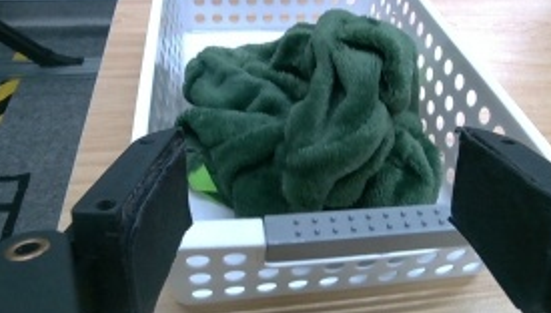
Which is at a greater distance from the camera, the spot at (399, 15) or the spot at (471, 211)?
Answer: The spot at (399, 15).
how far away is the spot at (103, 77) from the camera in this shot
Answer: 318 mm.
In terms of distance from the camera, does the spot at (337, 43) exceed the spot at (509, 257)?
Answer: Yep.
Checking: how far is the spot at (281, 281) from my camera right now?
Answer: 196 mm.
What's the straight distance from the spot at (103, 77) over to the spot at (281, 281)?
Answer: 211 mm.
